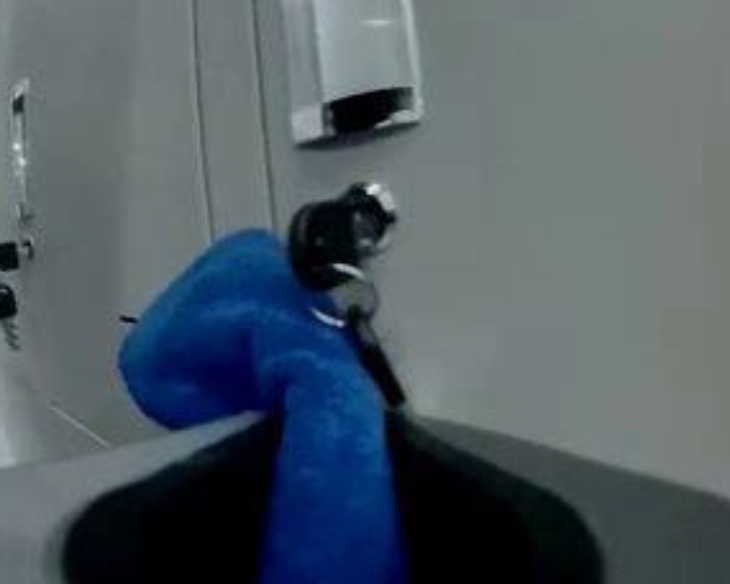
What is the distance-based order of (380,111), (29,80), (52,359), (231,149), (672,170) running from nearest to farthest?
1. (672,170)
2. (380,111)
3. (231,149)
4. (29,80)
5. (52,359)

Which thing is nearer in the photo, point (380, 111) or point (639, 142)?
point (639, 142)

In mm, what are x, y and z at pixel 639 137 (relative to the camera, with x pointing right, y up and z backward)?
(73, 38, -86)

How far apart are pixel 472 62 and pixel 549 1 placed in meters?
0.028

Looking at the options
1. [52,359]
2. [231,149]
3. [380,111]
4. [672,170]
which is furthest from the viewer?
[52,359]

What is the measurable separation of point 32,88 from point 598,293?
0.365 meters

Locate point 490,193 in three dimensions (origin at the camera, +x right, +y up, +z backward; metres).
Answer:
(0.036, 0.027, -0.106)

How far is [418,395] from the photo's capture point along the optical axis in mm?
134

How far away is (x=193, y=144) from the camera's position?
5.73 inches

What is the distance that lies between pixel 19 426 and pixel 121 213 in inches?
17.99

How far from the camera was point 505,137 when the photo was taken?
0.100 meters

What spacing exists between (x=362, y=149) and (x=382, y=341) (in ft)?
0.212

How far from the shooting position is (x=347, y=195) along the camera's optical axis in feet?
0.386

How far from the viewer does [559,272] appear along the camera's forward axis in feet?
0.344

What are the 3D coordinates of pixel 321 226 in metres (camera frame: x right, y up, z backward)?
(-0.012, 0.018, -0.106)

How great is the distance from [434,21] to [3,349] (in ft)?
1.771

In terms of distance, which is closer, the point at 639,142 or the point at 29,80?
the point at 639,142

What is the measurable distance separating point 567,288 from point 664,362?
0.037 metres

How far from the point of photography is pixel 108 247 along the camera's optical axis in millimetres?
193

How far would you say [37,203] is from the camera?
0.229 metres

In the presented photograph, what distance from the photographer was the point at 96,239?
197 mm

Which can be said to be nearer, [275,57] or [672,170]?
[672,170]

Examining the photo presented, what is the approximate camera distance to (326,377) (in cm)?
9.9
